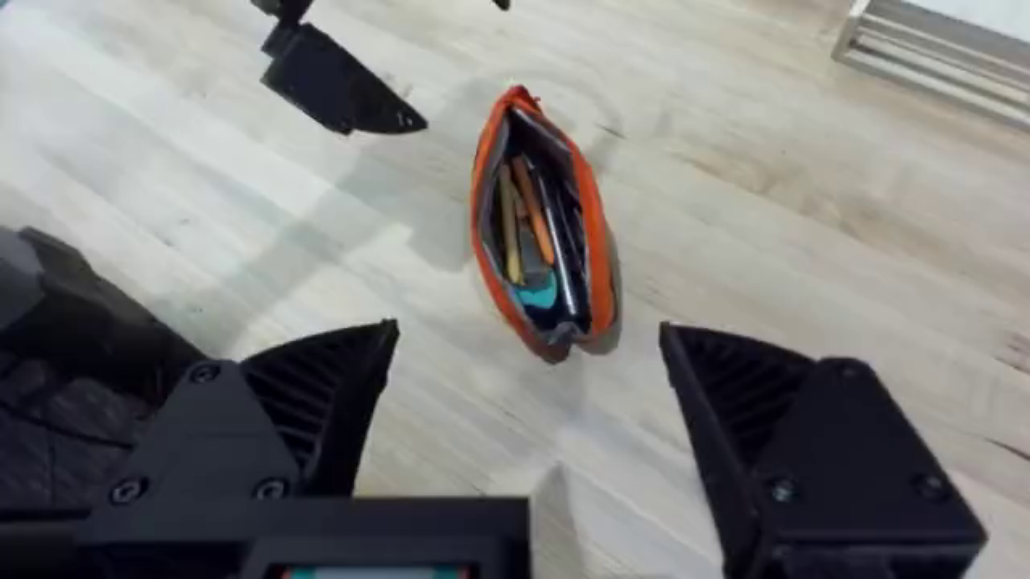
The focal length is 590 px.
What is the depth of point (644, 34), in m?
0.598
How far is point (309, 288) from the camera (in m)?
0.544
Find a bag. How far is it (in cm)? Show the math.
Position in the image: (538, 211)
Opposite edges: (506, 92), (566, 352)
Size in the image = √((566 - 506)² + (352 - 92)²) = 267 px
Actual size ≈ 21.6 cm
Distance = focal length · actual size / size in the image = 590 · 21.6 / 267 = 47.7 cm
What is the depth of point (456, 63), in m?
0.619
